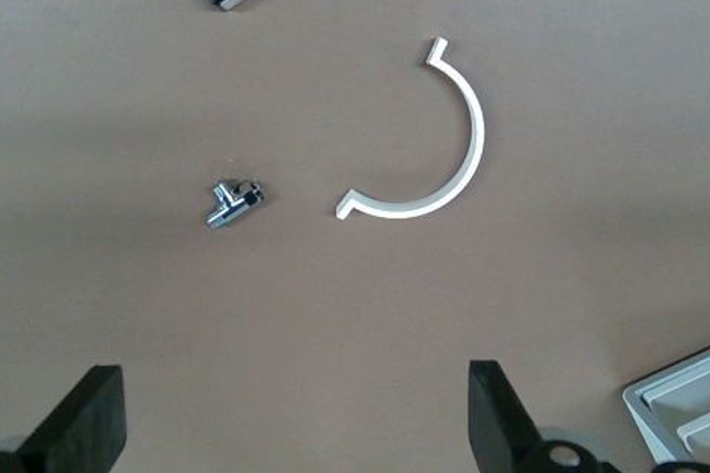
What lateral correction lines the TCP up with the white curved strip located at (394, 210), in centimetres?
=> 6.6 cm to the right
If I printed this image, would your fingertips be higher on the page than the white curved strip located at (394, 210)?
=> no
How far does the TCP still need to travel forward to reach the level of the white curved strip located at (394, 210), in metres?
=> roughly 0.403 m
